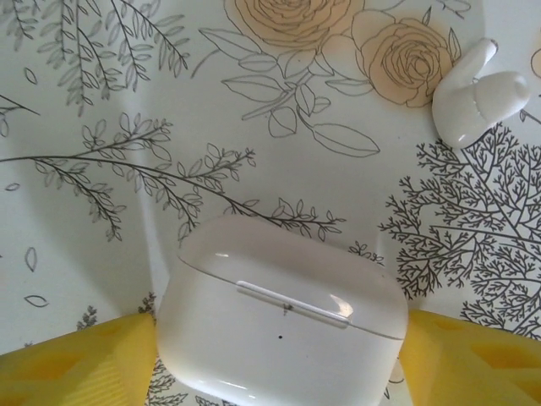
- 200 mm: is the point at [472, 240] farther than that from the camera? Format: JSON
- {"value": false}
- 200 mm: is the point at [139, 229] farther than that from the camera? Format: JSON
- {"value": false}
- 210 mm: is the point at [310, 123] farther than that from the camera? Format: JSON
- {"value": false}
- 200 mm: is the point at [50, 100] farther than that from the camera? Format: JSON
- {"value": false}
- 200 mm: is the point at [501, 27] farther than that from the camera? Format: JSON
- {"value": false}
